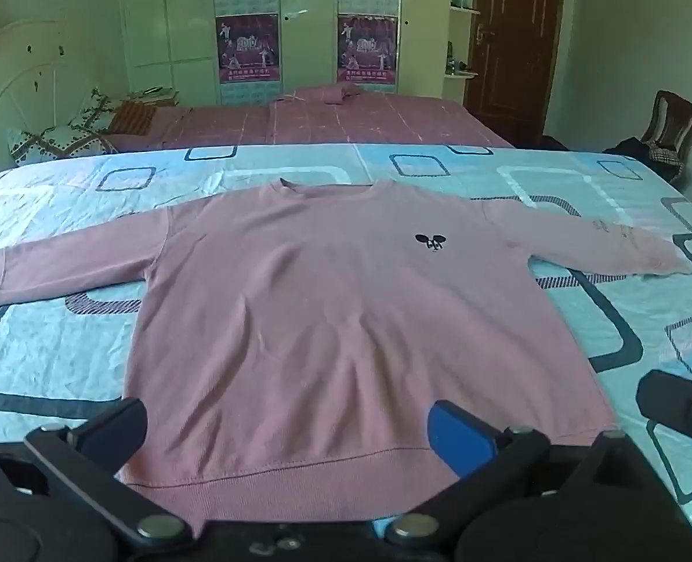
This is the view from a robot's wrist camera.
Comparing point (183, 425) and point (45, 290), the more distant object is point (45, 290).
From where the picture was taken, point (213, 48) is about 231.7 centimeters away.
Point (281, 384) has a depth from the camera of 37.9 centimeters.
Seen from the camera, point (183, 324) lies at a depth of 43.1 centimeters.
